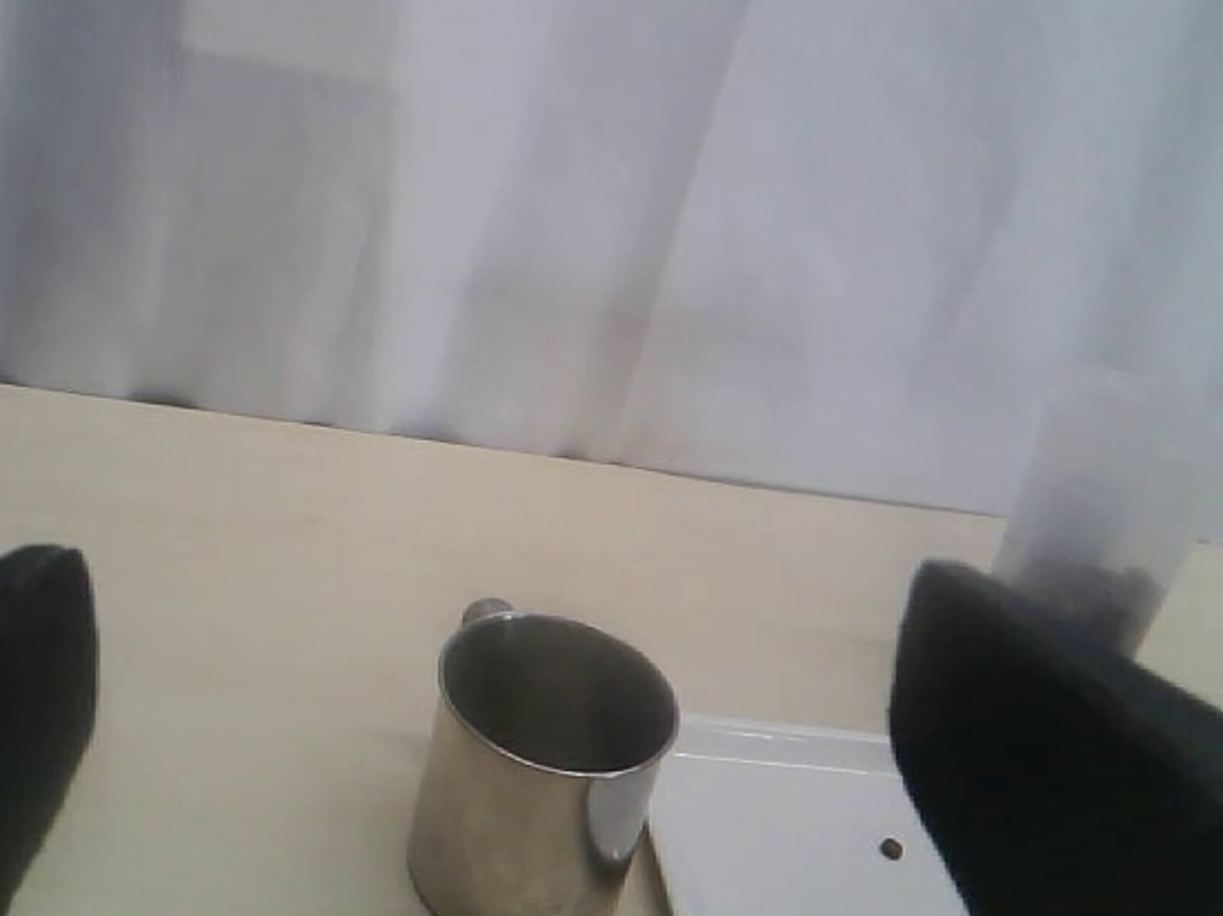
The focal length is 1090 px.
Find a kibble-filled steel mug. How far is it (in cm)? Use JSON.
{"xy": [559, 721], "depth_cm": 40.8}
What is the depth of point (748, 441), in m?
0.740
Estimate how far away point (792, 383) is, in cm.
72.5
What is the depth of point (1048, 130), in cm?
67.5
